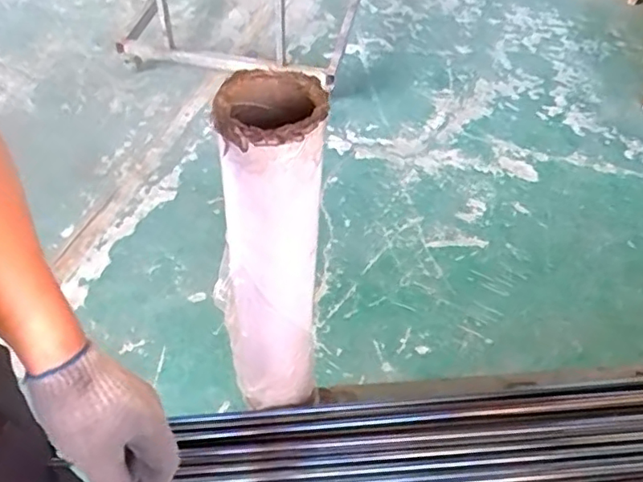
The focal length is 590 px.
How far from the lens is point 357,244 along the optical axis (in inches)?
67.82

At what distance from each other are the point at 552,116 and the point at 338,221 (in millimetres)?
887

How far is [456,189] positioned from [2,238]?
5.107 ft

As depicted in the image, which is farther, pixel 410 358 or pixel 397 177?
pixel 397 177

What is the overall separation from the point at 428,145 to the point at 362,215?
377mm

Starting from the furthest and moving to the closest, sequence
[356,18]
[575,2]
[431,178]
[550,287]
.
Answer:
[356,18] → [575,2] → [431,178] → [550,287]

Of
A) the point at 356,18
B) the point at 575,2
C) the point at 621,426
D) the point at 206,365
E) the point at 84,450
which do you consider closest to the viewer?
the point at 84,450

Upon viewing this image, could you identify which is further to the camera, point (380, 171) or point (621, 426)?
point (380, 171)

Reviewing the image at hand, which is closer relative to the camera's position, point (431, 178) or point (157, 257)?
point (157, 257)

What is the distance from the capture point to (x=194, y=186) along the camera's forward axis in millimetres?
1867

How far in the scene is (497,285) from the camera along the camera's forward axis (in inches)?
65.14

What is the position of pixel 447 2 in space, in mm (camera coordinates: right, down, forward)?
(549, -1043, 2585)

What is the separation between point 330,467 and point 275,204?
0.397m

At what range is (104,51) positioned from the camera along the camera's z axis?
2368mm

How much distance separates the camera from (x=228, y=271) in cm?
61.8

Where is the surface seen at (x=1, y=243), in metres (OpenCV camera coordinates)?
(-0.229, 0.001, 0.429)

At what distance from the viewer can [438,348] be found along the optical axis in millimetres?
1546

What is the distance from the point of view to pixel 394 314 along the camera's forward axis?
158.2 centimetres

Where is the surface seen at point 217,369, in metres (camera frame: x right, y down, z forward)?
(-0.259, 0.321, 1.484)

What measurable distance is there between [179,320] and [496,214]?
977mm

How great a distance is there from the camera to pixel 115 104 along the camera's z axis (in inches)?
84.46

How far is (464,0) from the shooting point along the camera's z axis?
8.184 ft

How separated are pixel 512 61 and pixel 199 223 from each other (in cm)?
142.8
